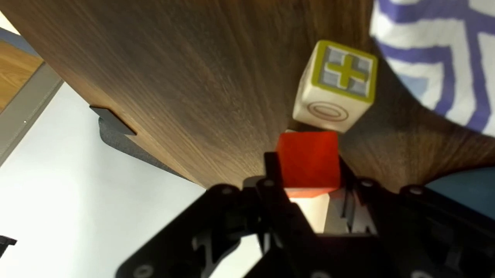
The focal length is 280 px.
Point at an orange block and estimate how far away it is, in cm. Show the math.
Position in the image: (306, 151)
Opposite edges: (280, 166), (338, 162)
Size in the image = sqrt((338 - 280)**2 + (166 - 162)**2) = 58 px
True size ~ 3.0 cm
Distance = focal length * true size / size in the image = 280 * 3.0 / 58 = 14.5 cm
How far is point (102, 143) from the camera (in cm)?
141.8
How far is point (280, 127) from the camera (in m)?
0.22
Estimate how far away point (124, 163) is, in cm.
144.9
